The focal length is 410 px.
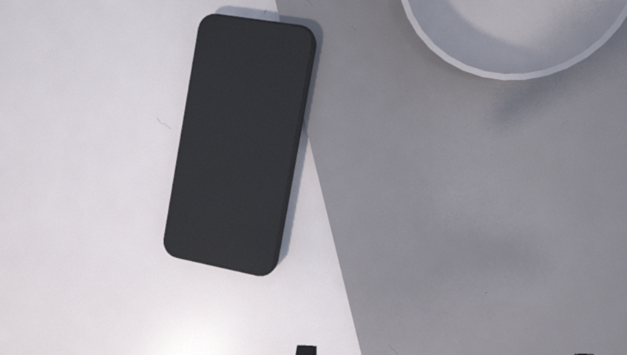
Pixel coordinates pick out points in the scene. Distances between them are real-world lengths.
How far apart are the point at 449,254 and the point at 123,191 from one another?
203 mm

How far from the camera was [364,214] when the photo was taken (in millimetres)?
239

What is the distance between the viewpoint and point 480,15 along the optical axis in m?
0.224

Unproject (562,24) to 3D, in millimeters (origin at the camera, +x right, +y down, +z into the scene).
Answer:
(129, -79, 214)

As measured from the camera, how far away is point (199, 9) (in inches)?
9.98

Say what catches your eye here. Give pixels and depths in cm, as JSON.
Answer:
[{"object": "phone", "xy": [239, 143], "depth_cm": 24.0}]

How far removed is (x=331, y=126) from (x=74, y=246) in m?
0.184

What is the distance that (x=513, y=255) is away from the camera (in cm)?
22.8

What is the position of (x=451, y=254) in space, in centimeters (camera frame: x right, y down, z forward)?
(7.8, 4.4, 23.3)

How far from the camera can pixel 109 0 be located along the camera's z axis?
0.859ft

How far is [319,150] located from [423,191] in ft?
0.209

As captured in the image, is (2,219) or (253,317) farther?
(2,219)

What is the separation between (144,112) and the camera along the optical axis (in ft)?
0.853

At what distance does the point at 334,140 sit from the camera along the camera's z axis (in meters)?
0.241

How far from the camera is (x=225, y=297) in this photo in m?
0.255

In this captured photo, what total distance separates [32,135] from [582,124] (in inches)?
13.09

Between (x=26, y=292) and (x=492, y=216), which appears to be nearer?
(x=492, y=216)
